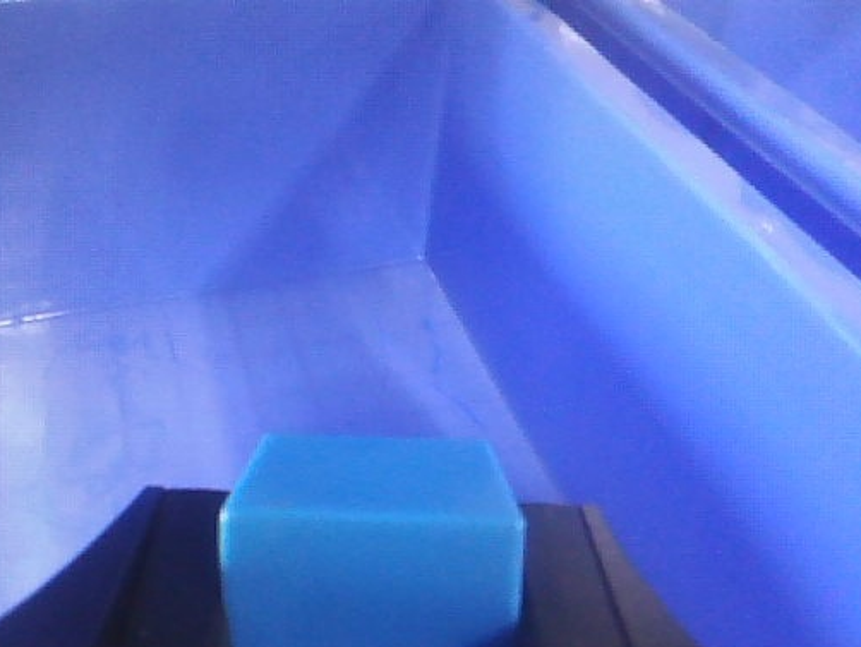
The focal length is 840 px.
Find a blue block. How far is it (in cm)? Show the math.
Pixel: (371, 550)
Opposite edges: (226, 607), (516, 614)
Size in the image = √((516 − 226)² + (614 − 607)²) = 290 px
True size ≈ 3.1 cm
Depth = focal length × true size / size in the image = 840 × 3.1 / 290 = 9.0 cm
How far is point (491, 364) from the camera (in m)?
0.42
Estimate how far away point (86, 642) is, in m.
0.08
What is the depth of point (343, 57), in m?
0.40
